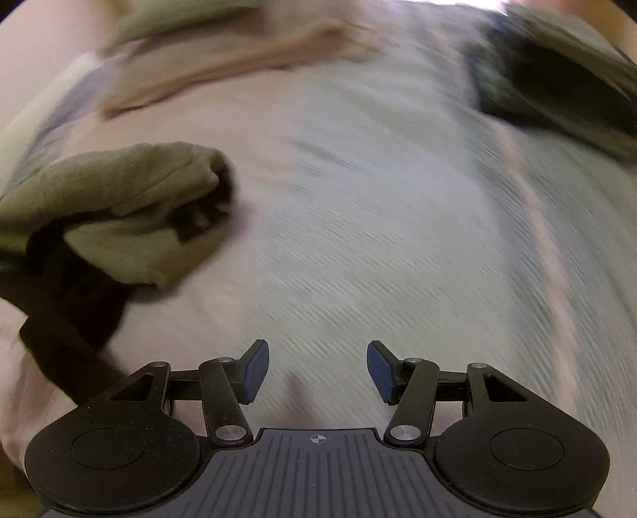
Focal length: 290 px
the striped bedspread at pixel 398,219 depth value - 25.1cm
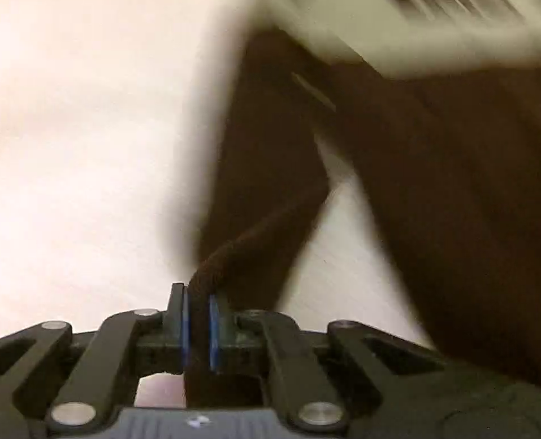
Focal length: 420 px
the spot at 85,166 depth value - 24.6cm
